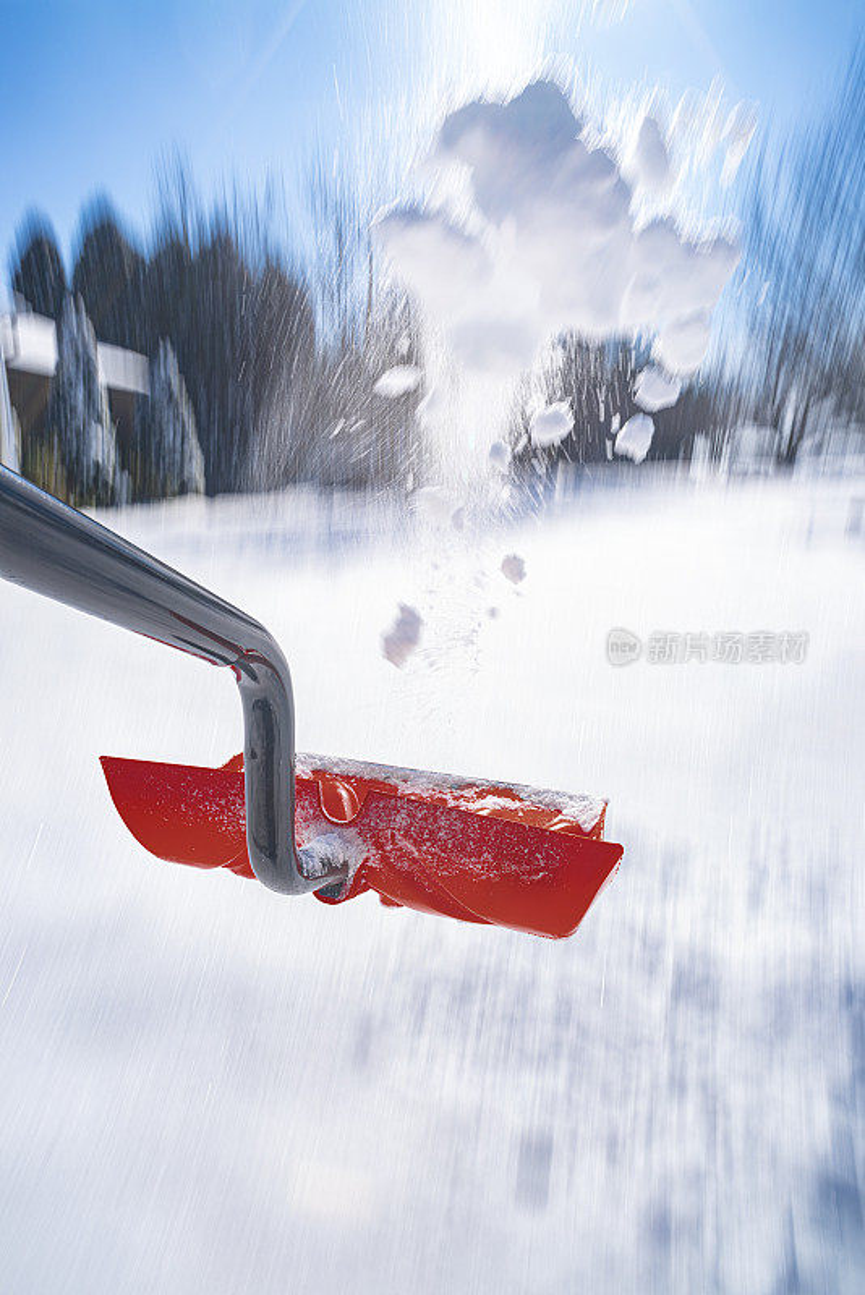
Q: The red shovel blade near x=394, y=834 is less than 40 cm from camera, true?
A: no
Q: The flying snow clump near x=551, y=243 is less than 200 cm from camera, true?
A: yes
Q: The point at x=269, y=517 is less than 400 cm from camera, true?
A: yes
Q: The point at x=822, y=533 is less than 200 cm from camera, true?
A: yes
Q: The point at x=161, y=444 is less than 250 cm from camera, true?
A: yes
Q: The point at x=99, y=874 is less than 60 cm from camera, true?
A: no
